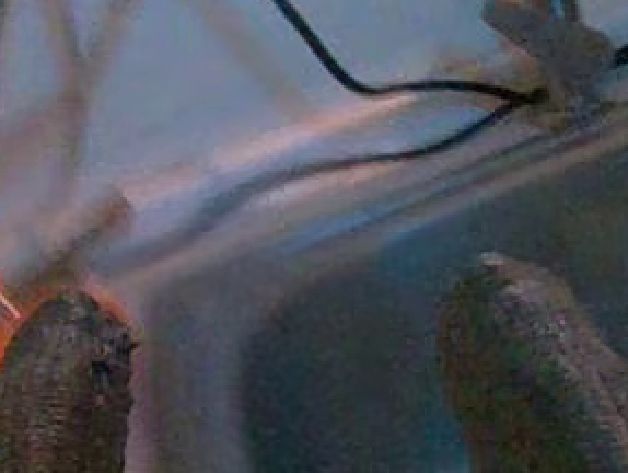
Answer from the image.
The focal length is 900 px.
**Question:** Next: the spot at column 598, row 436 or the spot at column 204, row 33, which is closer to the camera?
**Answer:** spot at column 598, row 436

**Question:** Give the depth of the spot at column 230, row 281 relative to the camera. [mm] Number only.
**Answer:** 458

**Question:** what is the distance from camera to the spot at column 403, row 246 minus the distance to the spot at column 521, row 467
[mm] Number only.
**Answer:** 381

